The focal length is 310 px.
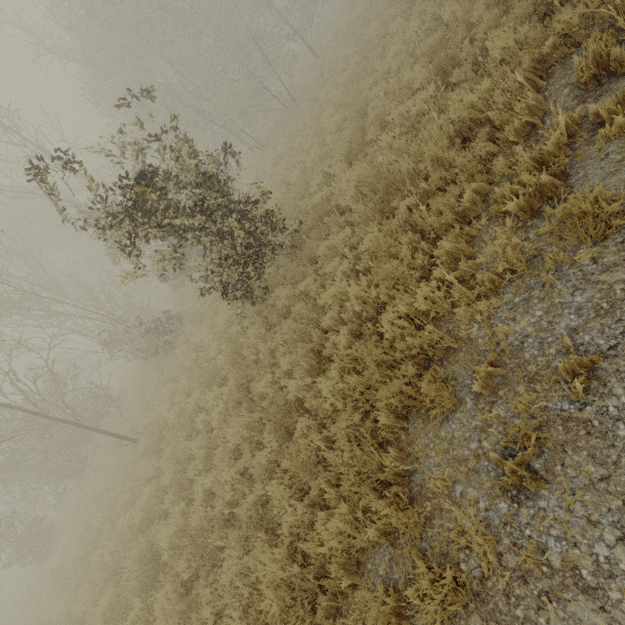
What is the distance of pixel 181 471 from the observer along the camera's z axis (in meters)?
7.70

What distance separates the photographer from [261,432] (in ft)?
19.6

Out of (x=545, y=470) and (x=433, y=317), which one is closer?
(x=545, y=470)

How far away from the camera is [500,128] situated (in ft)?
15.1

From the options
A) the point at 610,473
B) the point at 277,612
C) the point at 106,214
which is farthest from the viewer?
the point at 106,214

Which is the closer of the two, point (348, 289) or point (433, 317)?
point (433, 317)

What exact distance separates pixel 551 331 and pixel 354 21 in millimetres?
19667

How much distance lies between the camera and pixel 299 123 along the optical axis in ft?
50.2

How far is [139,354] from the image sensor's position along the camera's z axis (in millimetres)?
16281

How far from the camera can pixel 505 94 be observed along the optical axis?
4.80 meters

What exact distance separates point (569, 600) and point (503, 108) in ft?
18.1

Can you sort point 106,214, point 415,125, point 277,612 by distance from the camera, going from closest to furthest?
1. point 277,612
2. point 106,214
3. point 415,125

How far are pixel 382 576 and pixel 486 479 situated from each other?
5.05ft

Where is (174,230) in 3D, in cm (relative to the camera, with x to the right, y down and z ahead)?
(-258, -152, 584)

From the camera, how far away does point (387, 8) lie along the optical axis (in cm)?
1255

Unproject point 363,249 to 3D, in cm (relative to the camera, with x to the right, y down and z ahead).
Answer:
(92, -113, 563)

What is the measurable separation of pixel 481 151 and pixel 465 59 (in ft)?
10.2

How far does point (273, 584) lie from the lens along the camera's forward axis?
3535 mm

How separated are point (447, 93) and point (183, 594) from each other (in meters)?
10.8

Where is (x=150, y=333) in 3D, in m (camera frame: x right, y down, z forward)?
(-7.39, 0.96, 14.29)

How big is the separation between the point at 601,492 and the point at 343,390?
2.76m

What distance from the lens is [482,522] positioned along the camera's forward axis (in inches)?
103

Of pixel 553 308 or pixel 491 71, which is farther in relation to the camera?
pixel 491 71
